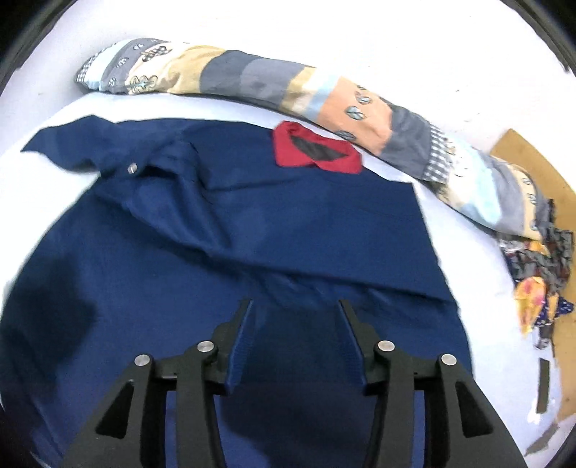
camera distance pixel (325,254) minus pixel (173,329): 0.073m
range to pixel (302,349): 0.165m
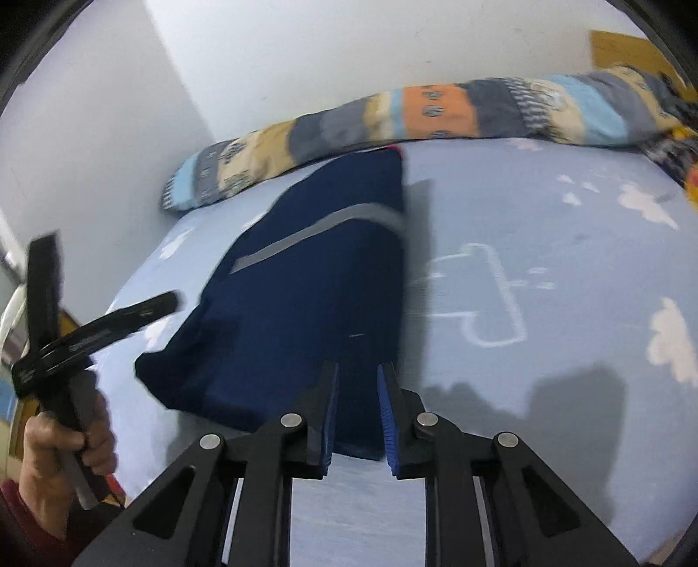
camera distance pixel (458,155) minus pixel (579,287): 0.237m
range to pixel (336,147): 0.606m
